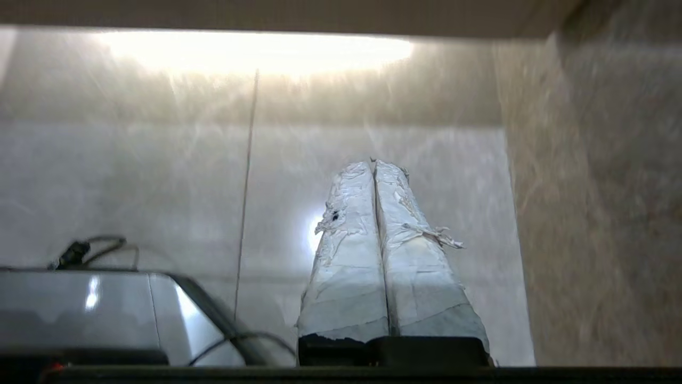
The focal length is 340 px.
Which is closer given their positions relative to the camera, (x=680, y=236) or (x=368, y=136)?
(x=680, y=236)

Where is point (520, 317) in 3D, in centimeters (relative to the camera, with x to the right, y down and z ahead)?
(33.6, 23.3, 63.4)

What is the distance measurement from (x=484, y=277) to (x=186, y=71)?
2.474 ft

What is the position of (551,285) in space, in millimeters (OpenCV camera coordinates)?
(359, 159, 579)

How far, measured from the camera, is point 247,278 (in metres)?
0.644

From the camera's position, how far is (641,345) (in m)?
0.424

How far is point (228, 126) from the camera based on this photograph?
2.348 ft

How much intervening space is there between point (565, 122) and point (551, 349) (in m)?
0.383

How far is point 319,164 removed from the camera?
695 millimetres

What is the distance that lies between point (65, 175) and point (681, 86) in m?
0.990

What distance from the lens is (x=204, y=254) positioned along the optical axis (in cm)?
64.8

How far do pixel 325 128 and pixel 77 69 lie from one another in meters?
0.561

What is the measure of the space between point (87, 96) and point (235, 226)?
443mm

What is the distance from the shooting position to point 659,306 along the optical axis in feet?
1.315

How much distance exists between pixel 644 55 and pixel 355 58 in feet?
1.675

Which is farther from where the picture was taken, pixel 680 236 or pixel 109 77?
pixel 109 77

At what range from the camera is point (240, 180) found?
682 mm

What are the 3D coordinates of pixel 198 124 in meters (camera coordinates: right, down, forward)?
(-0.302, -0.145, 0.716)

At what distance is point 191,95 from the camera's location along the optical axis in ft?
2.404

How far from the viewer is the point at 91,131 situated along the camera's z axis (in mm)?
706
